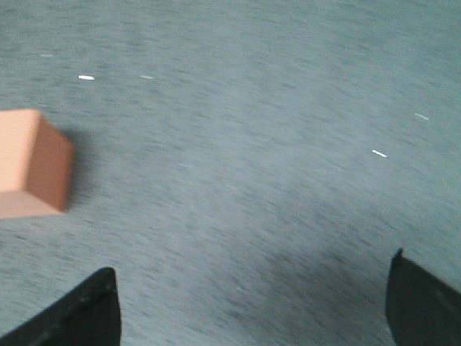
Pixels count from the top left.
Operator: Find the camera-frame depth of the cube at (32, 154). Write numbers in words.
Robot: twenty-seven centimetres
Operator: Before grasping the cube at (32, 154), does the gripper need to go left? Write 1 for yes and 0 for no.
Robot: 1
